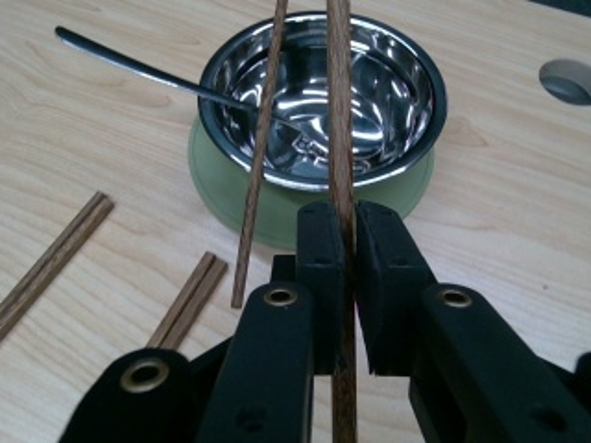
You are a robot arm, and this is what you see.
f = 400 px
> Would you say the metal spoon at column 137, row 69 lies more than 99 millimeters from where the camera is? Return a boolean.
true
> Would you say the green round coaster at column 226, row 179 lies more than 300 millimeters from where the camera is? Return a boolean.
false
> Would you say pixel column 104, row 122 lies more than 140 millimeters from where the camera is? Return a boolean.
true
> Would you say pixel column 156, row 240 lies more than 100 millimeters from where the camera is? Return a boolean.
true
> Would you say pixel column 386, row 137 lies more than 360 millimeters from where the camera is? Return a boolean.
false
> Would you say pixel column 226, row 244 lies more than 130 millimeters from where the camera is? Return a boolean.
true
